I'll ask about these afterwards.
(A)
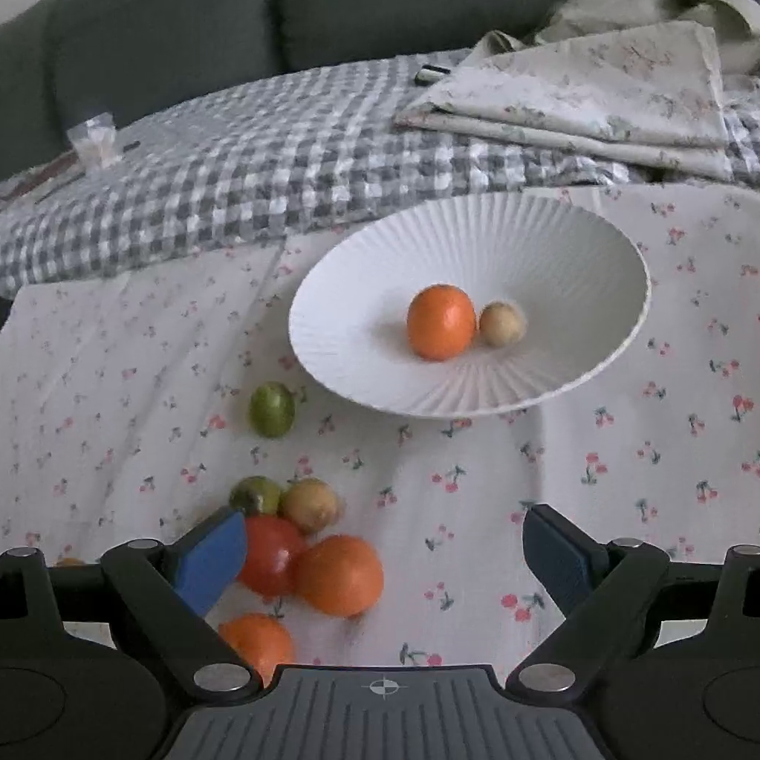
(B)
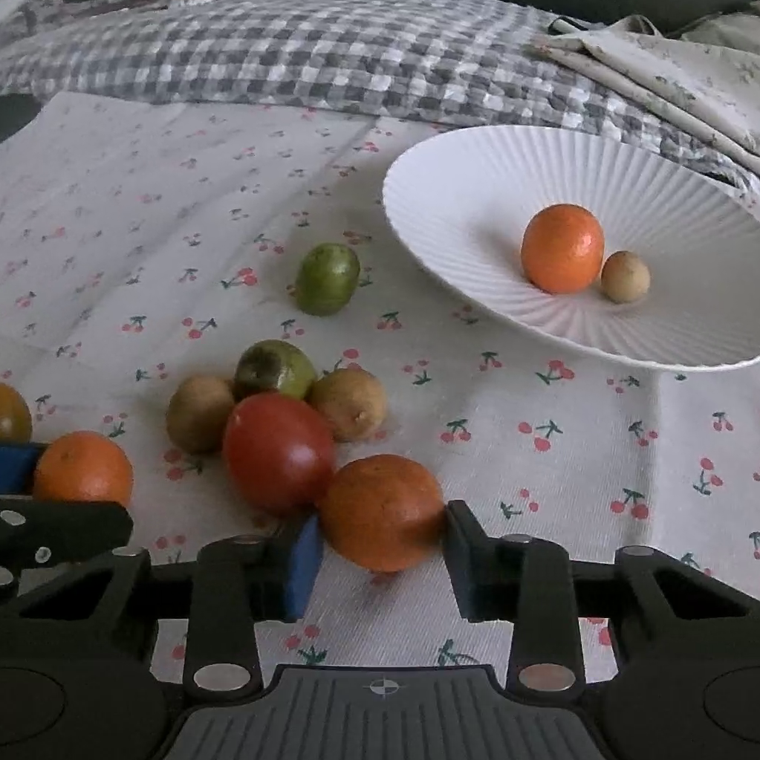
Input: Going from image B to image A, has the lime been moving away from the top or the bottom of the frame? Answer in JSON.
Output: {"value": "the top"}
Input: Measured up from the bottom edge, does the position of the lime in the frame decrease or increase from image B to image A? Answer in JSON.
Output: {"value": "decrease"}
